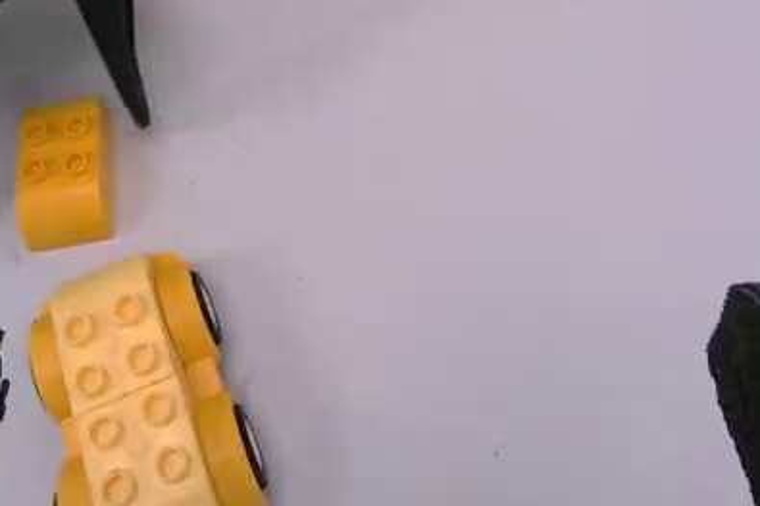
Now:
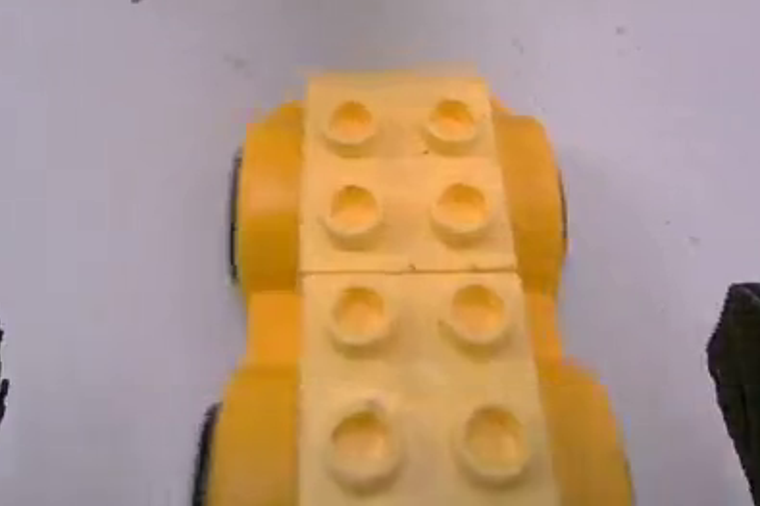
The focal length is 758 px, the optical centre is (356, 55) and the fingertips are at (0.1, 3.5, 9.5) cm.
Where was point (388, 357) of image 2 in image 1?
[121, 444]
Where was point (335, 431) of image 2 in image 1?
[104, 489]
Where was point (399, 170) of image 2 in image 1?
[106, 347]
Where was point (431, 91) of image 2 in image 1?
[113, 293]
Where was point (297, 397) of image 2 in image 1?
[86, 477]
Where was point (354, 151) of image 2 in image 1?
[82, 343]
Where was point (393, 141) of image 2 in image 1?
[100, 329]
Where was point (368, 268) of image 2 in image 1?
[103, 403]
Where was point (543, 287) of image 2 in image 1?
[204, 355]
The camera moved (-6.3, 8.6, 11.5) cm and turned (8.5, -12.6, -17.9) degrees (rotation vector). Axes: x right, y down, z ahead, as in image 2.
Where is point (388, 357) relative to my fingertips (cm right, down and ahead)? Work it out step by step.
Match in image 1: (121, 444)
Lens distortion: small
Without the rotation = (121, 444) rotated by (-8.5, 12.6, 17.9) degrees = (155, 496)
Parallax in x = 155 - 388 = -233 px
Pixels from centre = 155 - 356 = -201 px
Depth = (focal length * move right - pixels from centre * move ahead) / parallax = (758 * (-6.3) - (-201) * 11.5) / (-233) = (-4775.4 - (-2311.5)) / (-233) = -2463.9 / (-233) = 10.6 cm
Right of the camera = (x - centre x) * depth / focal length = (388 - 356) * 10.6 / 758 = 0.4 cm
Down from the camera = (y - centre y) * depth / focal length = (357 - 55) * 10.6 / 758 = 4.2 cm
Offset = (right, down, depth) - fingertips = (0.4, 4.2, 10.6) - (0.1, 3.5, 9.5) = (0.3, 0.7, 1.1) cm
If I closed now, would that point be between the fingertips? maybe
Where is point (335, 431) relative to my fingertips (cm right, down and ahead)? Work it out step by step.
Match in image 1: (104, 489)
Lens distortion: small
Without the rotation = (104, 489) rotated by (-8.5, 12.6, 17.9) degrees = (124, 535)
Parallax in x = 124 - 335 = -211 px
Pixels from centre = 124 - 356 = -232 px
Depth = (focal length * move right - pixels from centre * move ahead) / parallax = (758 * (-6.3) - (-232) * 11.5) / (-211) = (-4775.4 - (-2668)) / (-211) = -2107.4 / (-211) = 10.0 cm
Right of the camera = (x - centre x) * depth / focal length = (335 - 356) * 10.0 / 758 = -0.3 cm
Down from the camera = (y - centre y) * depth / focal length = (431 - 55) * 10.0 / 758 = 5.0 cm
Offset = (right, down, depth) - fingertips = (-0.3, 5.0, 10.0) - (0.1, 3.5, 9.5) = (-0.4, 1.5, 0.5) cm
If I closed now, would that point be between the fingertips? maybe
